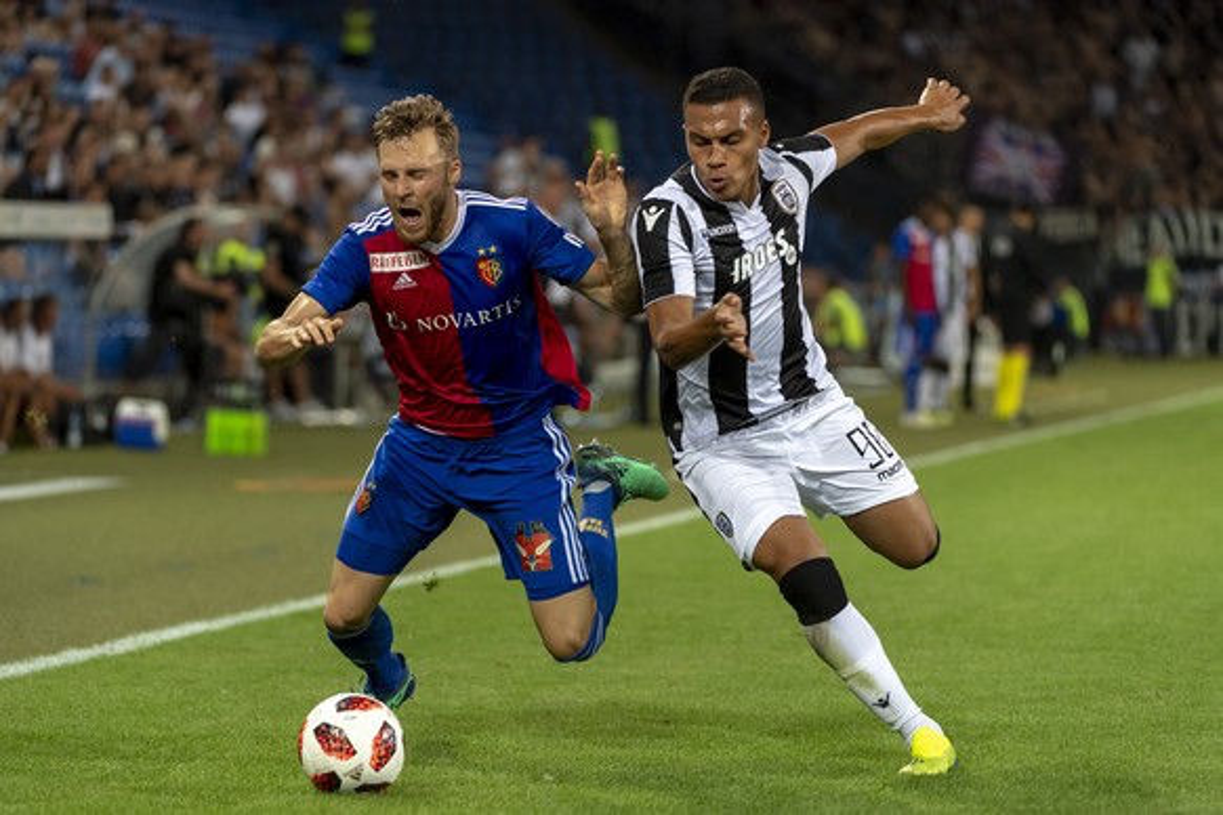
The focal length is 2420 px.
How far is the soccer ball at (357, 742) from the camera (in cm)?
706.6
